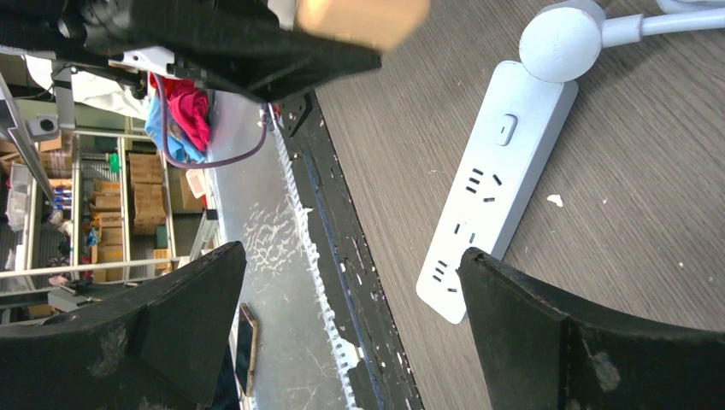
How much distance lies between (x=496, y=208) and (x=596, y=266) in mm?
63

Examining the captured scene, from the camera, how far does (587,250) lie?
21.0 centimetres

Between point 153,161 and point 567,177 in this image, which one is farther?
point 153,161

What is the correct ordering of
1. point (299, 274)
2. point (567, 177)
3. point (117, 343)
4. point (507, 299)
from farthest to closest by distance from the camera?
point (299, 274) > point (567, 177) > point (507, 299) > point (117, 343)

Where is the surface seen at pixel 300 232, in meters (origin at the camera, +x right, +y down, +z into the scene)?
(-0.079, 0.032, 0.512)

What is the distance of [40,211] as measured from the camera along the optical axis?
3.475 metres

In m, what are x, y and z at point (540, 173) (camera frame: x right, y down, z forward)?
(0.111, -0.022, 0.224)

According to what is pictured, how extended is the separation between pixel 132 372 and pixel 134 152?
16.034 ft

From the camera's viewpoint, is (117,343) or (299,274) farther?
(299,274)

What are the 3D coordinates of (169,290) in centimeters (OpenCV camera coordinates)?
(-5.0, 2.1, 9.7)

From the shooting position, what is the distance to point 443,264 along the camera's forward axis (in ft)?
0.856

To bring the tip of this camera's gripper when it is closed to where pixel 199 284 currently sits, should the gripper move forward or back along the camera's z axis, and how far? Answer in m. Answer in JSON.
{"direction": "back", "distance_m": 0.038}

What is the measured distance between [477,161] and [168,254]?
13.286ft

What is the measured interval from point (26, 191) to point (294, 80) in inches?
175.87

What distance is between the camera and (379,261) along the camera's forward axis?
0.373m

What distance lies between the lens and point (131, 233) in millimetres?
3759

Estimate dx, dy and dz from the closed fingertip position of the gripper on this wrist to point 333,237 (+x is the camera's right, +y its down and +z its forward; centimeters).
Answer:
(-2.6, 1.6, 29.5)

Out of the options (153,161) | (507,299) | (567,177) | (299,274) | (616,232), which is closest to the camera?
(507,299)

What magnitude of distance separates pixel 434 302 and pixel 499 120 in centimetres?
13.4

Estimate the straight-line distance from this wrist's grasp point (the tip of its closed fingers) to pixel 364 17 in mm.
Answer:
115

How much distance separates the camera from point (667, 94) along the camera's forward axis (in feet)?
0.587

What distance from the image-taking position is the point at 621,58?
194mm

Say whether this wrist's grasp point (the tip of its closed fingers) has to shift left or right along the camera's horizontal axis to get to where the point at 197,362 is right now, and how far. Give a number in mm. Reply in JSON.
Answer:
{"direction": "left", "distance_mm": 45}

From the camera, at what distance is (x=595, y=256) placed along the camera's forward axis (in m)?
0.207

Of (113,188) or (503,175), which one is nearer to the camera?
(503,175)

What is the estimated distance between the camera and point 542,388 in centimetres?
8.1

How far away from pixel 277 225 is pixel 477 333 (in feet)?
1.576
